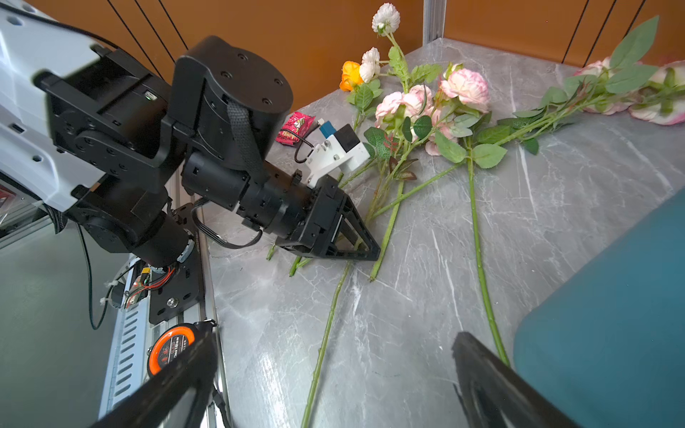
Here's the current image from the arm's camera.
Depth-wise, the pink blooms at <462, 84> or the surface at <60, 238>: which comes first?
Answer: the pink blooms at <462, 84>
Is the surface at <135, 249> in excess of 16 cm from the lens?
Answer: yes
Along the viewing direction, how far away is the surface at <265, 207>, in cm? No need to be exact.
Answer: 21 cm
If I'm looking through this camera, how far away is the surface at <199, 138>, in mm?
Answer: 170 mm
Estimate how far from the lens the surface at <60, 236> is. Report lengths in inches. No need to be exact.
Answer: 19 in
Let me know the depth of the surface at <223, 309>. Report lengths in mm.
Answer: 301 mm
